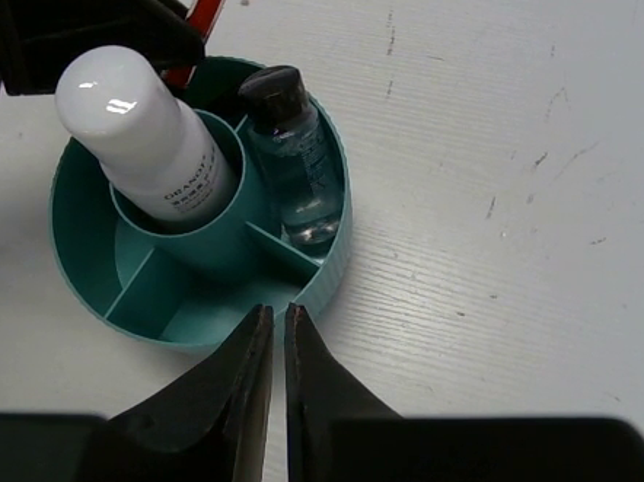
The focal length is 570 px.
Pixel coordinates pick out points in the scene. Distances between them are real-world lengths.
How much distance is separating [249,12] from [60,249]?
230 mm

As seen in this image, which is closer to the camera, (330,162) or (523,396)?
(330,162)

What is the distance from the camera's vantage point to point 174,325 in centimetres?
32.4

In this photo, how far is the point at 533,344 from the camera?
0.329m

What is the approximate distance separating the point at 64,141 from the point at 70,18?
0.622ft

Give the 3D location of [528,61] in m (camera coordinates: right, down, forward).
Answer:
(0.135, -0.117, 0.380)

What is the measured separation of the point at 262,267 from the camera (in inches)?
12.58

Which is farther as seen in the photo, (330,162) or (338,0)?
(338,0)

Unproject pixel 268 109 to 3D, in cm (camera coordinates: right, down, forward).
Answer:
(-2.4, -5.9, 25.9)

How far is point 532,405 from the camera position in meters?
0.319

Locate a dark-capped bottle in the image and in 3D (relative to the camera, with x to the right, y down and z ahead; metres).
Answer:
(292, 160), at (-0.014, -0.038, 0.276)

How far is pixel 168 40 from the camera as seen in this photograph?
0.252 m

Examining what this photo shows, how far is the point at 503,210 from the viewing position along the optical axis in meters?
0.353

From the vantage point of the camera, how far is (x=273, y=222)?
0.305 metres

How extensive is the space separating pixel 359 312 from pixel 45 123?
0.856 feet

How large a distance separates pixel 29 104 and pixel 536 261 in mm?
364

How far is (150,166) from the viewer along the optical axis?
0.207 meters

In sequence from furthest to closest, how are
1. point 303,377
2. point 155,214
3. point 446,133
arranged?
point 446,133, point 155,214, point 303,377

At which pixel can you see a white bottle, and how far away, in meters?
(150,139), 0.196 meters
